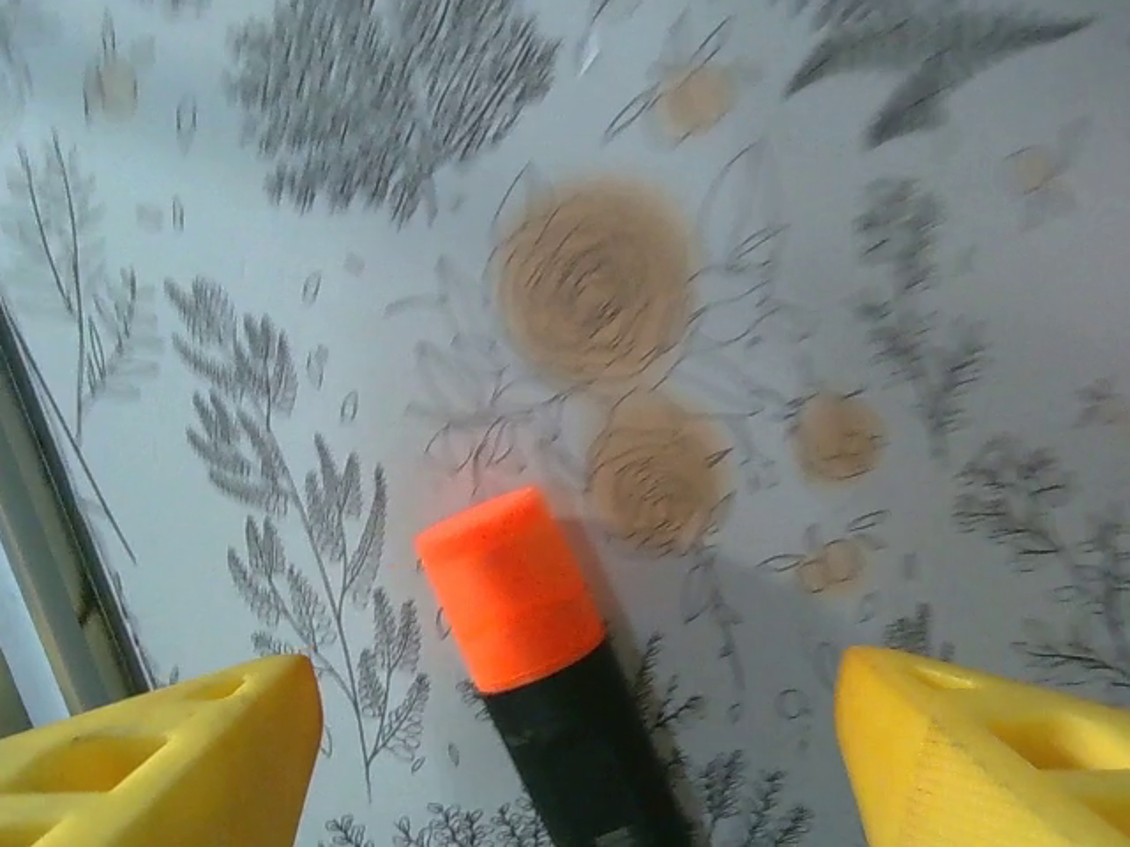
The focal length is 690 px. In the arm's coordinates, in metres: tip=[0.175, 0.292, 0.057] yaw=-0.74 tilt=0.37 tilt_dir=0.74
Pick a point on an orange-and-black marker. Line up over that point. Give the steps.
Orange-and-black marker: pixel (532, 662)
Going straight down, the gripper lands at: (569, 603)
Offset right in the image ≈ -0.008 m
Offset up in the image ≈ -0.010 m
Image right, in the arm's axes = (cos(yaw), sin(yaw)) = (cos(-0.74), sin(-0.74)) = (0.738, -0.674)
Image up, in the arm's axes = (-sin(yaw), cos(yaw)) = (0.674, 0.738)
Move = offset right · image right + offset up · image up = -0.008 · (0.738, -0.674) + (-0.010) · (0.674, 0.738) = (-0.013, -0.002) m
Goal = tip + move = (0.175, 0.292) + (-0.013, -0.002) = (0.162, 0.290) m
Length of the move = √((-0.013)² + (-0.002)²) = 0.013 m
Already lined up (within 0.02 m)? 0.013 < 0.02, so yes
